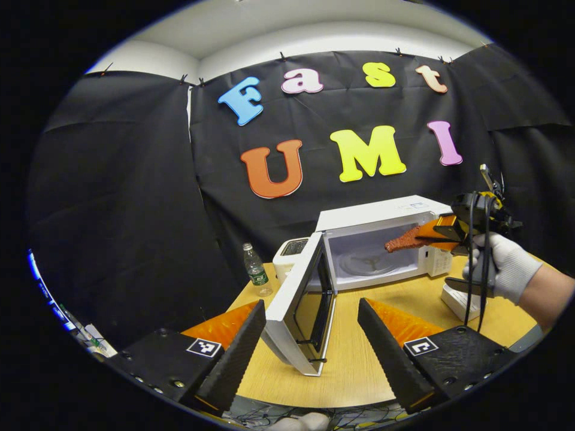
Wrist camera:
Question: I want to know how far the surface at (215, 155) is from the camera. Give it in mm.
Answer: Approximately 879 millimeters.

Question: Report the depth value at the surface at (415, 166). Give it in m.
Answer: Approximately 0.768 meters.

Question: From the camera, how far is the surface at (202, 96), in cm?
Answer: Approximately 83.2 centimeters.

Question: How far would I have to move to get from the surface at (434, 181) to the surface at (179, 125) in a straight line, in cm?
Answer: Approximately 133.0 centimeters.

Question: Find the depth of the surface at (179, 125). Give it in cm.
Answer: Approximately 75.1 centimeters.

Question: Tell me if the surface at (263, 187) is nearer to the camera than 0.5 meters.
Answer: Nope.

